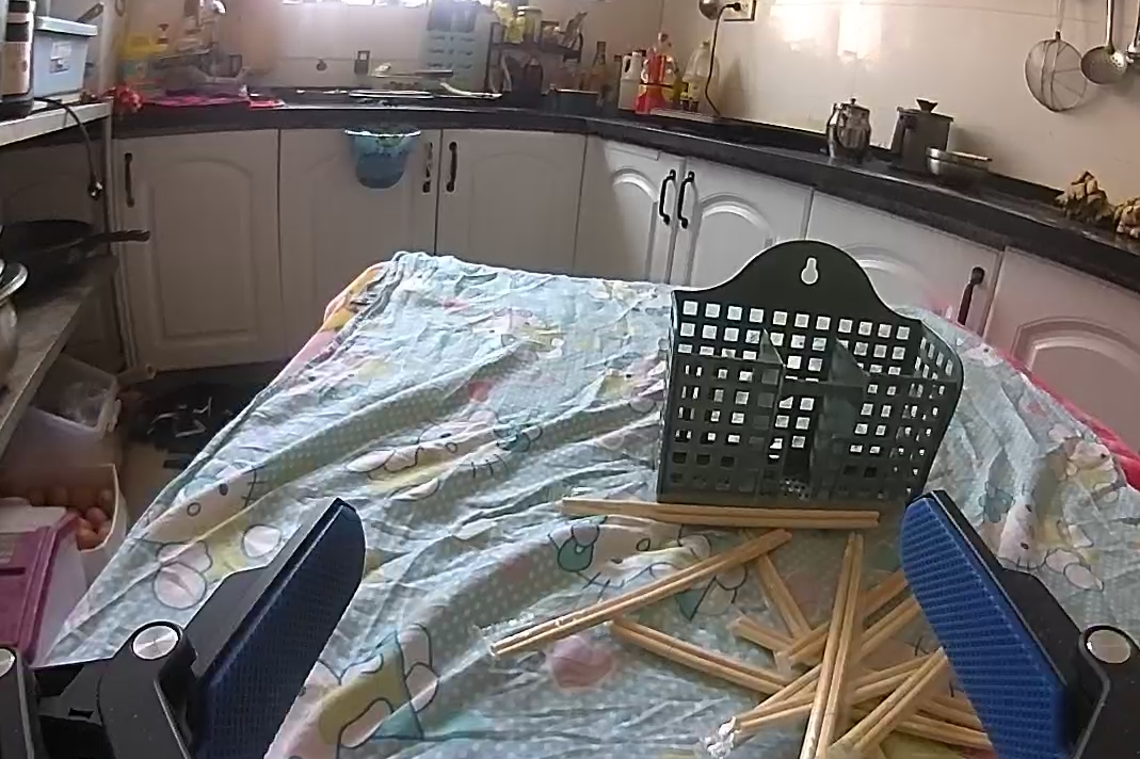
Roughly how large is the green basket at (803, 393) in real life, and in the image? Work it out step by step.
Physical size ≈ 16.7 cm
Opposite edges: (805, 505), (821, 243)
Size in the image = √((821 − 805)² + (505 − 243)²) = 262 px
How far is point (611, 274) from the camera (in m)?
1.75
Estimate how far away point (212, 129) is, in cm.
125.7
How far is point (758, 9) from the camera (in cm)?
192.7
